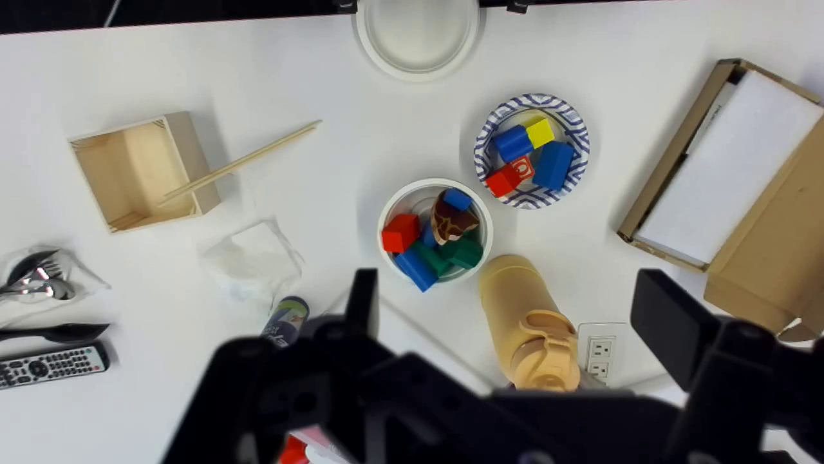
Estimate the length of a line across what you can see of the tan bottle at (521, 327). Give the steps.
Actual size ≈ 8.6 cm
Edges: (491, 336), (563, 315)
Size in the image = sqrt((563 - 491)^2 + (336 - 315)^2) = 75 px
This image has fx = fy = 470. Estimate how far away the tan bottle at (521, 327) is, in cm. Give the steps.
Depth = focal length * actual size / size in the image = 470 * 8.6 / 75 = 53.9 cm
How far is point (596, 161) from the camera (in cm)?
64.2
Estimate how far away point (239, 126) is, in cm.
62.6
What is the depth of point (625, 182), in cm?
65.3
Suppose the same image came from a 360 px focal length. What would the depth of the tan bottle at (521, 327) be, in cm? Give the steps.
Depth = focal length * actual size / size in the image = 360 * 8.6 / 75 = 41.3 cm
